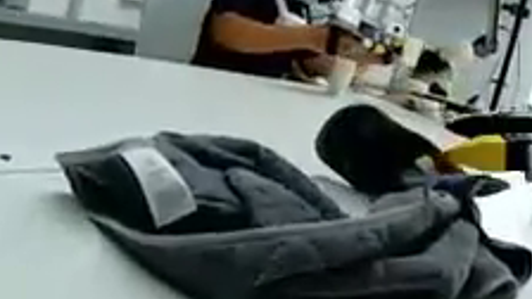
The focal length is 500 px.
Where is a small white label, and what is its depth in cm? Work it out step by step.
Location: (169, 198)
Endpoints: (142, 146), (179, 220)
Span in the image = √((179 - 142)² + (220 - 146)²) = 83 px
Actual span ≈ 5.1 cm
Distance from the camera = focal length · actual span / span in the image = 500 · 5.1 / 83 = 30.7 cm
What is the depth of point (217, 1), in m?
1.547
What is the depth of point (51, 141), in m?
0.398
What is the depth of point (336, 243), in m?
0.250
